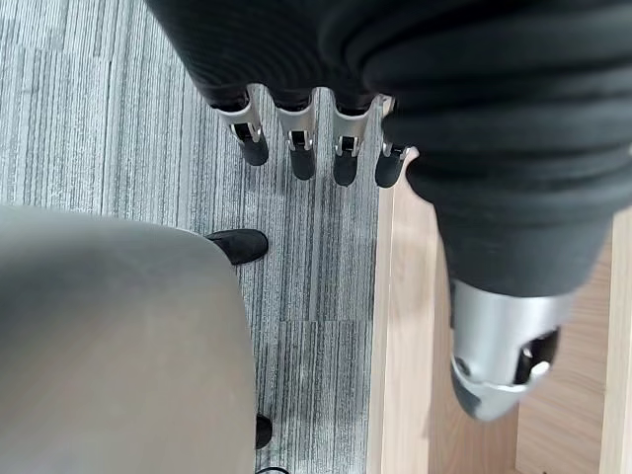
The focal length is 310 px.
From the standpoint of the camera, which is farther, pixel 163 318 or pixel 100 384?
pixel 163 318

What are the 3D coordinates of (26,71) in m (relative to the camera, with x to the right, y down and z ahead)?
(-0.474, -0.291, 0.488)

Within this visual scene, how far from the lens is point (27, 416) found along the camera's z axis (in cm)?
6.8

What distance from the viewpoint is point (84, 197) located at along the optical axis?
1.678 ft

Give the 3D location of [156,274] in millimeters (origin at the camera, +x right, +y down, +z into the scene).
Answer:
(-57, 7, 106)

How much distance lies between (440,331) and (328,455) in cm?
34.2

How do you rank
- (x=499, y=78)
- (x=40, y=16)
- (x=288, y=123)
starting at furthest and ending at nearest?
(x=40, y=16), (x=288, y=123), (x=499, y=78)

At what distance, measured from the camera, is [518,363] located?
0.07 metres

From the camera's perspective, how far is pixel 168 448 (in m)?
0.09

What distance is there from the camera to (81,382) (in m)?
0.08

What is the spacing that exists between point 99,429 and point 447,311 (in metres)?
0.65

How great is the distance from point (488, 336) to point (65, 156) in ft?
2.14

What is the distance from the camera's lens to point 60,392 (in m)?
0.07

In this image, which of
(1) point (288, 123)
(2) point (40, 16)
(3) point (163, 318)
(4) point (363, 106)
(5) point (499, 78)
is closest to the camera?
(5) point (499, 78)

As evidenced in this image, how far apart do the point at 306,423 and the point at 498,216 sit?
0.66 metres

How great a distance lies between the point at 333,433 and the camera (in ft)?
2.08

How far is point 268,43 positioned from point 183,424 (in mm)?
110

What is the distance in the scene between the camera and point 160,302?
0.10 meters

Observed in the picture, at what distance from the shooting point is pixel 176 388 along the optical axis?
0.328 feet

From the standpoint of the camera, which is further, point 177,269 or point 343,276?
point 343,276

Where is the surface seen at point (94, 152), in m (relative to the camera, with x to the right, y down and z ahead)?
(-0.378, -0.168, 0.514)

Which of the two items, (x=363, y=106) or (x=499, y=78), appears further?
(x=363, y=106)

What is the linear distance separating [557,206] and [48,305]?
0.11 m
